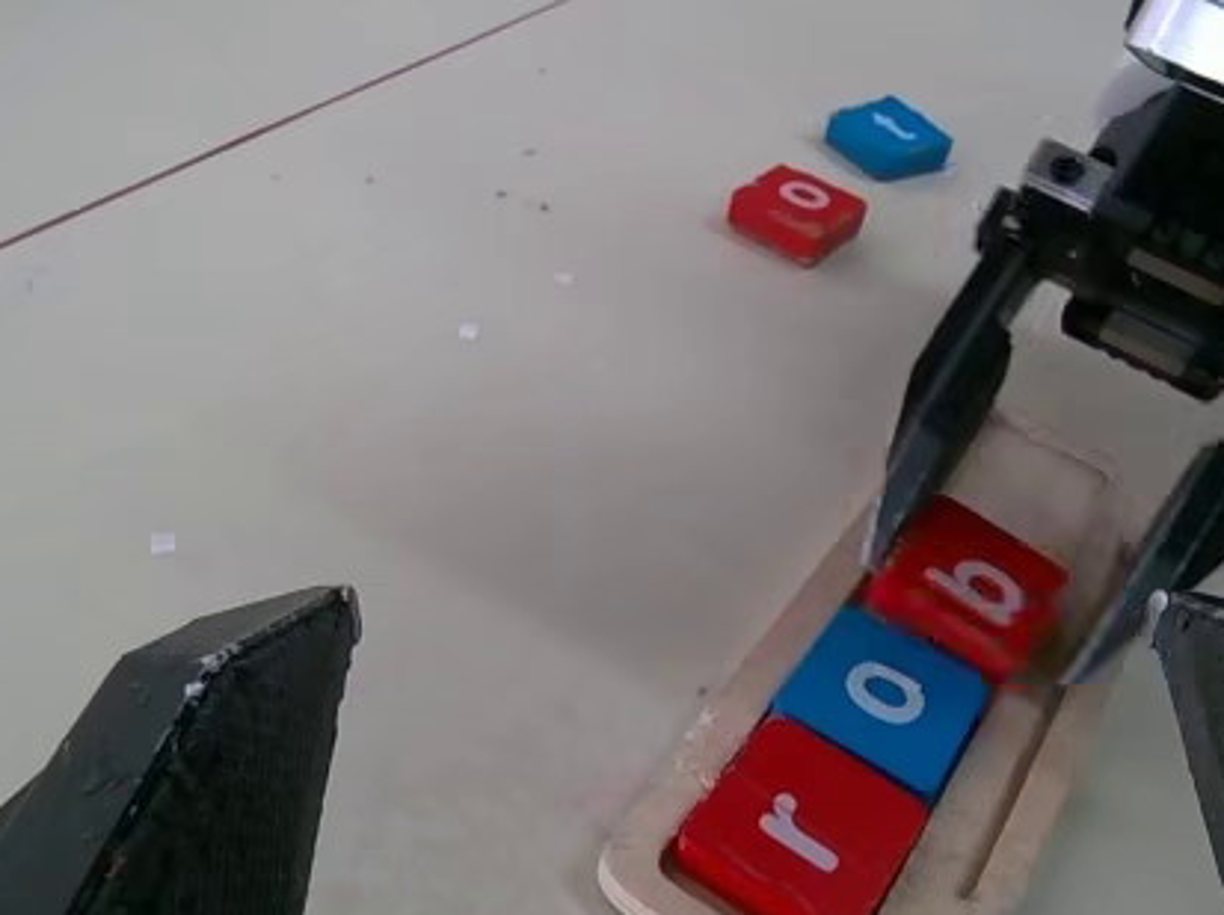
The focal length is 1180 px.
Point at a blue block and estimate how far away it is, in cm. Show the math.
Pixel: (875, 691)
Edges: (810, 652), (965, 744)
Span in pixels = sqrt((965 - 810)^2 + (744 - 652)^2) = 180 px
Actual span: about 3.1 cm
Distance = focal length * actual span / span in pixels = 1180 * 3.1 / 180 = 20.3 cm
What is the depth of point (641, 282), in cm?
29.5
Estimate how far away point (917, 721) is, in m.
0.202
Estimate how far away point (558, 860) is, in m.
0.181
